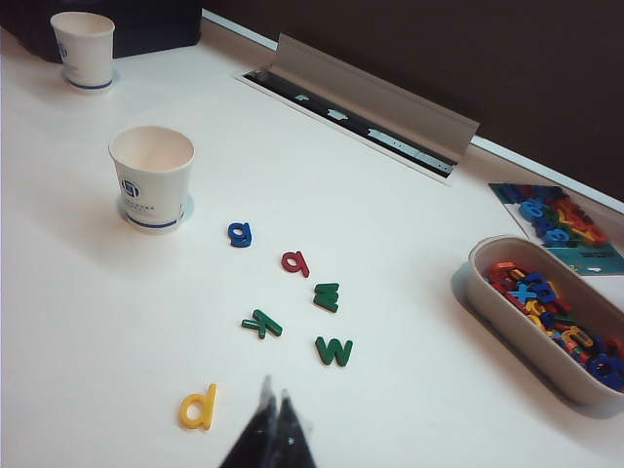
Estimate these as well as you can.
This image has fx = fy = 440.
the cup estimated length - 4 inches.
distance camera to the cup - 15 inches.
